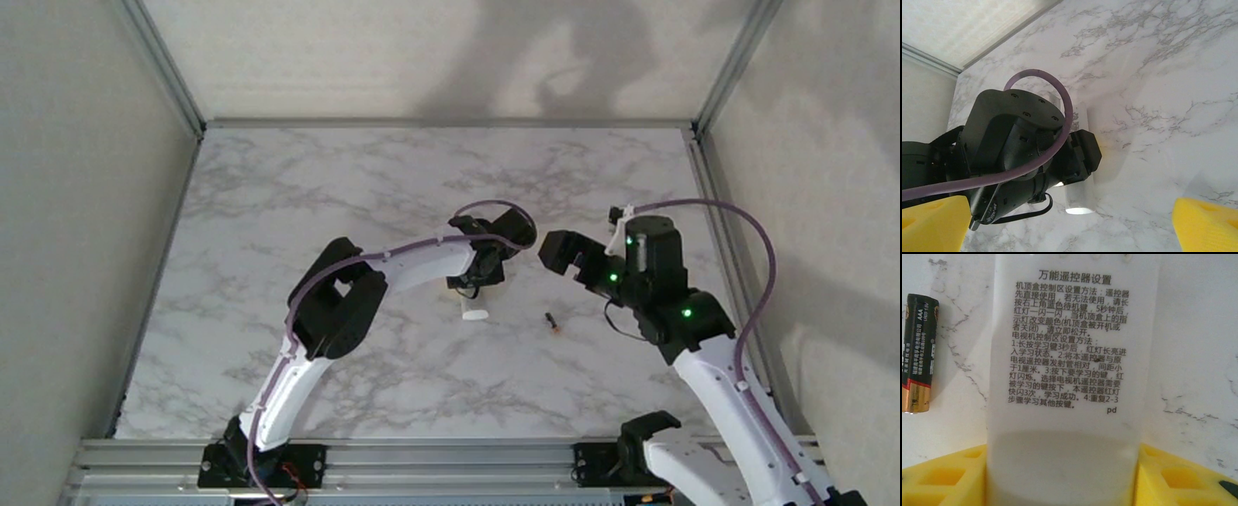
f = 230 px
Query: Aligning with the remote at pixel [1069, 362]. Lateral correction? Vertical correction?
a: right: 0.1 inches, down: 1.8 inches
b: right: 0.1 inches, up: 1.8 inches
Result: b
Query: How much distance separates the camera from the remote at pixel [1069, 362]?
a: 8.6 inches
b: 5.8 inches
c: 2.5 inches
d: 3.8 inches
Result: c
